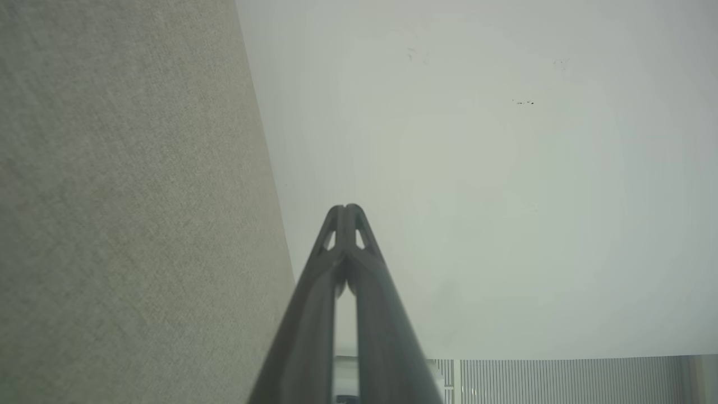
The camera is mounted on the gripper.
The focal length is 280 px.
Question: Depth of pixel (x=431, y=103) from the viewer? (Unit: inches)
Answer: 22.7 in

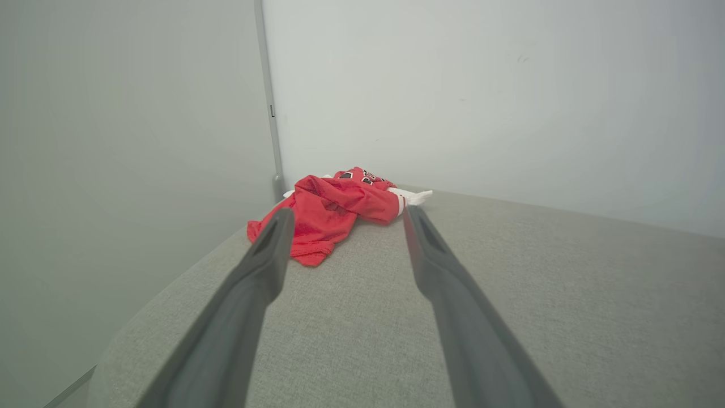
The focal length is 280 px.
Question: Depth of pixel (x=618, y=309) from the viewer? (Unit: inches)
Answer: 10.5 in

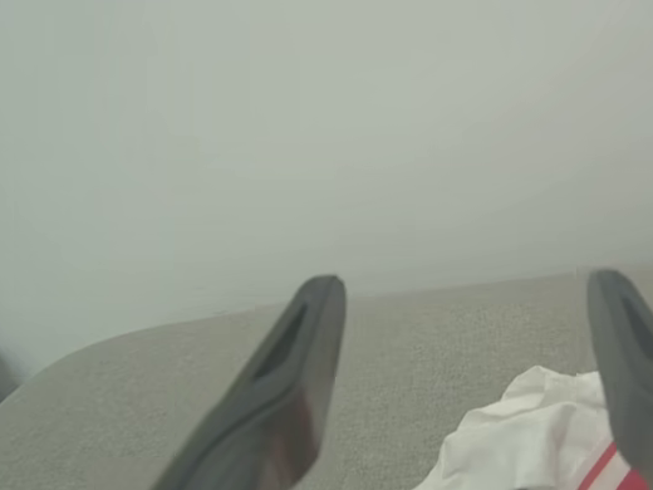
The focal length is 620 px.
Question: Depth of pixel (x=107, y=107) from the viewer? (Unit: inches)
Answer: 27.3 in

